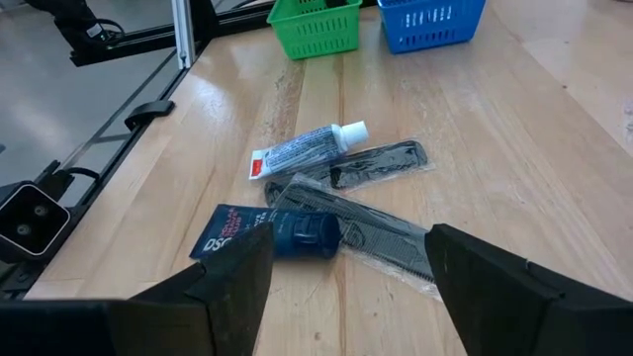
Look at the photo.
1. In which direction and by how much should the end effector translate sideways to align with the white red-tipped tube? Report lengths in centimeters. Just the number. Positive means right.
-1.9
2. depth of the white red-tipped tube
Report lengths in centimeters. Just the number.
25.2
